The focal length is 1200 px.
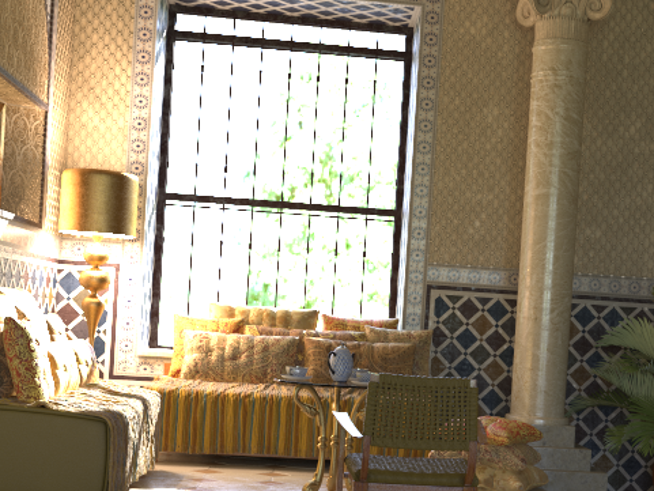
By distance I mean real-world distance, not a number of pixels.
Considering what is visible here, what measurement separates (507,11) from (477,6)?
337mm

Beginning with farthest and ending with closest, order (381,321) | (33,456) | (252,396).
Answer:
(381,321) → (252,396) → (33,456)

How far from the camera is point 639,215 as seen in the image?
43.7 ft

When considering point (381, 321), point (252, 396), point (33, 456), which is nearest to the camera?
point (33, 456)

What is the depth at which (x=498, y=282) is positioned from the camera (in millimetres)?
13250

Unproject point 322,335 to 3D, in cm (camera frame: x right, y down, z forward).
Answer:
(-4, 95, 1271)

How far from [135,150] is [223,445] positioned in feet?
11.3

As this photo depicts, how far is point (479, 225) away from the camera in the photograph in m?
13.3

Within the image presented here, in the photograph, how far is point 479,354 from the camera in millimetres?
13198

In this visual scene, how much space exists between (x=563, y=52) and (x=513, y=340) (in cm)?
316

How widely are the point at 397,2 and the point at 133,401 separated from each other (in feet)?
18.9

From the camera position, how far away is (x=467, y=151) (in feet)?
43.7

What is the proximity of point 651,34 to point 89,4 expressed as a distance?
613 centimetres

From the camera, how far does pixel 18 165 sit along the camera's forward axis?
11.8 metres

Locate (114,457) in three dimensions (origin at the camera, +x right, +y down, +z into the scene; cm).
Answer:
(-148, 149, 853)

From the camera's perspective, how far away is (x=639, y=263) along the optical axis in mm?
13301

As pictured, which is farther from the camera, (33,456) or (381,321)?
(381,321)

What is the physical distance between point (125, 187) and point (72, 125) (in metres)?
1.42

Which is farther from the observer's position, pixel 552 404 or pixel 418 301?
pixel 418 301

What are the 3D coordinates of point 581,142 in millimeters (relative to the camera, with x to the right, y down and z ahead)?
(2671, -1090, 12588)

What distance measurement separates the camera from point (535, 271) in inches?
488

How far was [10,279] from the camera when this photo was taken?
1104 centimetres

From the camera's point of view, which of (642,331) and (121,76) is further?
(121,76)
